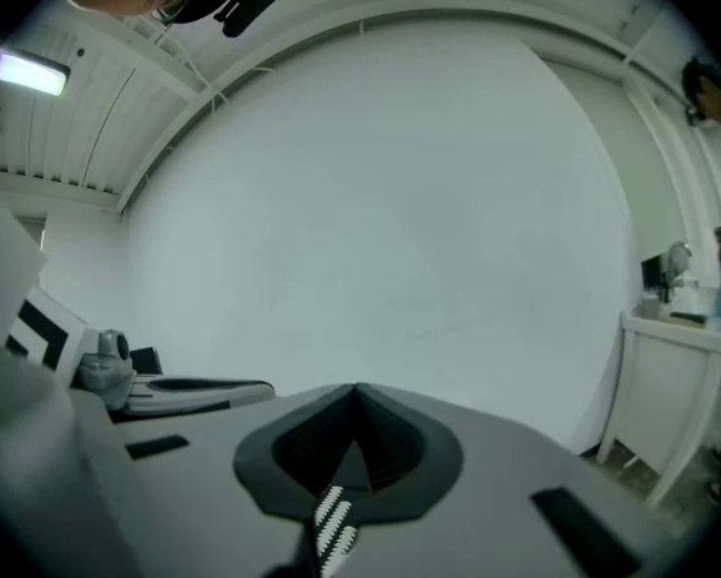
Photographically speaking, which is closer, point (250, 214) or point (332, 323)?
point (332, 323)

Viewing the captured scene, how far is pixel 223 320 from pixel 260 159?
742 mm

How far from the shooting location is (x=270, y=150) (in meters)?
0.684

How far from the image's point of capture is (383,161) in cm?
57.0

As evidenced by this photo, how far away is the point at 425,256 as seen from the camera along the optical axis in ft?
1.766

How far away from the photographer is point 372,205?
1.889ft

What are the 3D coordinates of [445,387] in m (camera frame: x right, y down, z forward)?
(0.264, 0.304, 0.517)

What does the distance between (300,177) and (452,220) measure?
0.568m

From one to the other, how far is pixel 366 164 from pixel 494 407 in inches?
36.32

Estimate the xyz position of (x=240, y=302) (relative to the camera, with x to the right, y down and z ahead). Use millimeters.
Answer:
(-488, 57, 685)

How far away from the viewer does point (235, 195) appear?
0.720 metres

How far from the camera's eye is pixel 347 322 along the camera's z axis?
1.933 ft

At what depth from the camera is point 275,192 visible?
665 millimetres

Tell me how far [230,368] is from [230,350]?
90mm

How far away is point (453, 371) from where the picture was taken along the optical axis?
0.514 m

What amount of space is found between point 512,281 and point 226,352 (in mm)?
1110

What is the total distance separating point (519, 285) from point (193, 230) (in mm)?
1436

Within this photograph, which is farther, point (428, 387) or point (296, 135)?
point (296, 135)

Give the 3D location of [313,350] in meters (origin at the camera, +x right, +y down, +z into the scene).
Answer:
(-0.158, 0.208, 0.613)

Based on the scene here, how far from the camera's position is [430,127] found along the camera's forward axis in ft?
1.745
